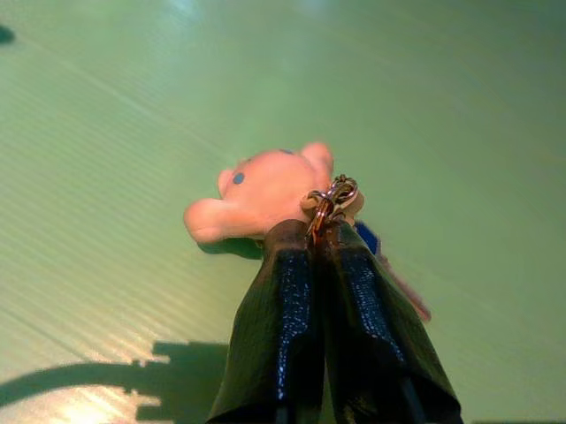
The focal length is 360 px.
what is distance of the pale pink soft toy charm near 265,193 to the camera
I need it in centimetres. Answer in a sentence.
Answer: The distance between the camera and the pale pink soft toy charm near 265,193 comes out to 11.6 cm.
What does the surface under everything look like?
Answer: A smooth, shiny green surface
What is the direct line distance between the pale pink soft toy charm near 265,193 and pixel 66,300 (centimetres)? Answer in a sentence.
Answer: The actual distance between the pale pink soft toy charm near 265,193 and pixel 66,300 is close to 6.5 cm.
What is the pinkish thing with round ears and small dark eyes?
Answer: A small toy animal charm
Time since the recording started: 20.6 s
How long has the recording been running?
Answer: 20.6 s
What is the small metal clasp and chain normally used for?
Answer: Attaching a charm to keys or a bag
